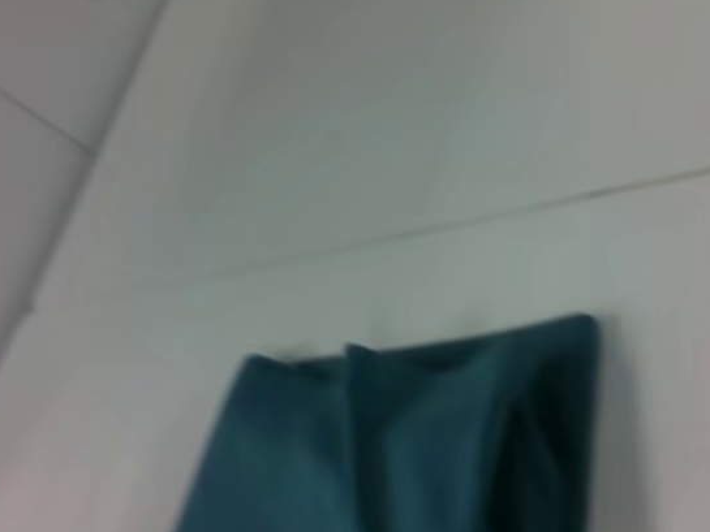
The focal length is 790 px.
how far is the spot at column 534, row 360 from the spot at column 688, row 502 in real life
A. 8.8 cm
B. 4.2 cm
A
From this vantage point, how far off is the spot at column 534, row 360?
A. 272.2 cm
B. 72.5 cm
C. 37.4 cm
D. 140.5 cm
C
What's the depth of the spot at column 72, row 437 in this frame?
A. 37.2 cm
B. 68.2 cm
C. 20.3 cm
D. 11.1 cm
B
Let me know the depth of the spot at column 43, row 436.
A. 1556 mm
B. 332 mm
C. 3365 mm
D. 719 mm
D
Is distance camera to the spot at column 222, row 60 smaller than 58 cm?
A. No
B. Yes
A
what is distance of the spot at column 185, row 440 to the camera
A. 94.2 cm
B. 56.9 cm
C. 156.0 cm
B
